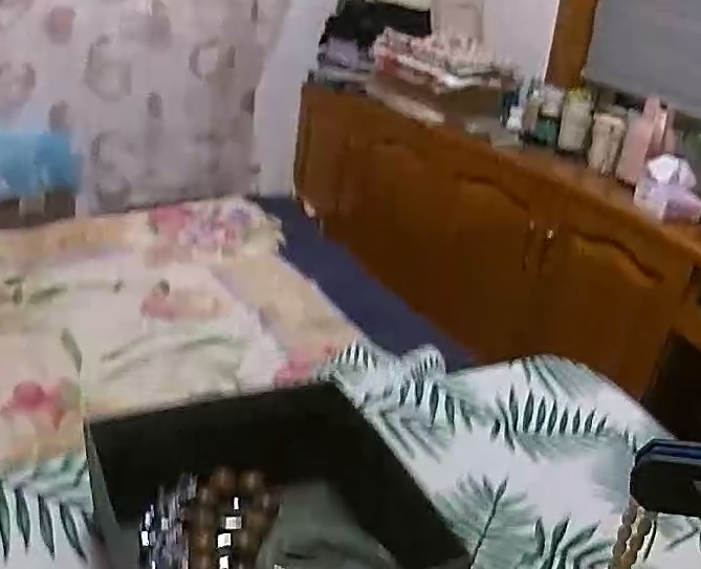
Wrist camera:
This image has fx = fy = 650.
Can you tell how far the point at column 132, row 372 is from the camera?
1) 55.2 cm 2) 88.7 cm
2) 88.7 cm
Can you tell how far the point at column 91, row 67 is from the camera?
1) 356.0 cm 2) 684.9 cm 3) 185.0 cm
3) 185.0 cm
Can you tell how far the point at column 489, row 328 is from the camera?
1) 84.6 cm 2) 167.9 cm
2) 167.9 cm
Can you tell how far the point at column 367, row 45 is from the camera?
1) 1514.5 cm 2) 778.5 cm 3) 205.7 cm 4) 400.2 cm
3) 205.7 cm
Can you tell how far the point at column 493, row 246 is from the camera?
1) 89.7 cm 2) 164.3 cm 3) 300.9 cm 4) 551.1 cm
2) 164.3 cm
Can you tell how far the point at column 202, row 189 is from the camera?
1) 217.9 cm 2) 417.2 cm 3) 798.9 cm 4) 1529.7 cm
1) 217.9 cm
